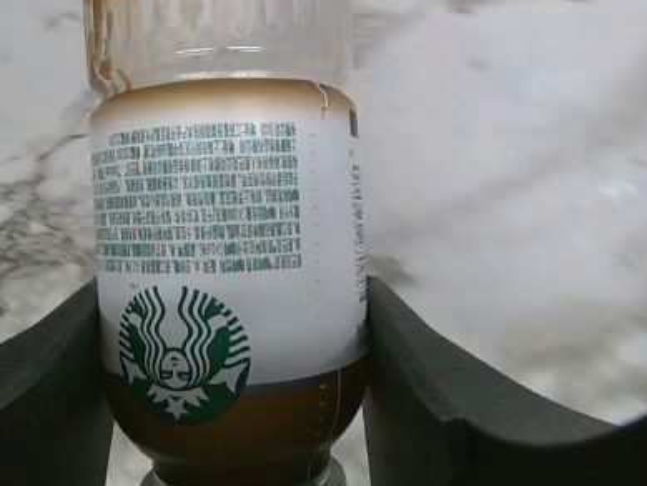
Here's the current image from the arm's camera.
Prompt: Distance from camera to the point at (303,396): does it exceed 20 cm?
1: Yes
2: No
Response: 2: No

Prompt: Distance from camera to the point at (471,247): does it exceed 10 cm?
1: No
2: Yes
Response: 2: Yes

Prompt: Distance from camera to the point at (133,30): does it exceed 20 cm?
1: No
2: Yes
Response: 1: No

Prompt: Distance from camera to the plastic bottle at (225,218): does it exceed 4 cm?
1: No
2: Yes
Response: 2: Yes

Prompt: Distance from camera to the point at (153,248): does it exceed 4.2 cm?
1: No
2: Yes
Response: 2: Yes

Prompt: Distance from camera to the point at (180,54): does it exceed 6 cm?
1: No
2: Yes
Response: 2: Yes

